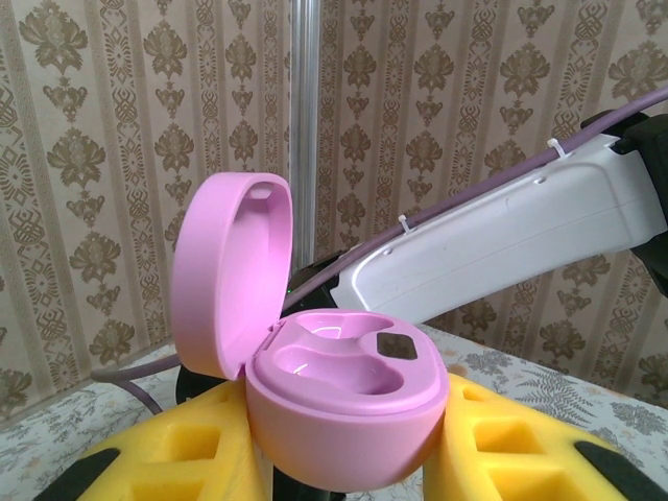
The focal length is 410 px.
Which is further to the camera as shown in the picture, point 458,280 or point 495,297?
point 495,297

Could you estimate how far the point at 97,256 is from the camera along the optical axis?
560mm

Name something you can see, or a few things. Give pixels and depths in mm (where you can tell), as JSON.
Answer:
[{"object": "open pink charging case", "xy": [344, 402], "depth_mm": 63}, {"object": "lid", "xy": [224, 277]}]

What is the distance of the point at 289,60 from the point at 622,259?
25.93 inches

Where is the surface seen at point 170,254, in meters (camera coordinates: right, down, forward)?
(-0.270, 0.005, 0.656)

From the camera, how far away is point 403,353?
3.38 inches

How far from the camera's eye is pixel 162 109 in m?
0.587

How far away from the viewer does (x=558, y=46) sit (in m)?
0.562

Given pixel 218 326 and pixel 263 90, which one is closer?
pixel 218 326

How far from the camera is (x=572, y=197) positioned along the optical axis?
0.699 feet

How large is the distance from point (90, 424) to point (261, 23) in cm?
65.8

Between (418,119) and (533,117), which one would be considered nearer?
(533,117)

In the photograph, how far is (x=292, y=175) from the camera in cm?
85.6

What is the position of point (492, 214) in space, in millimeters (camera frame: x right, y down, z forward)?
(87, -21, 228)

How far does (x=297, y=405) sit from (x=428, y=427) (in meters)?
0.022

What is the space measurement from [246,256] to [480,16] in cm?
66.2

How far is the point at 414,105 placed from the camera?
0.699 meters

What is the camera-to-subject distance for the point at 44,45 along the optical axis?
1.486ft
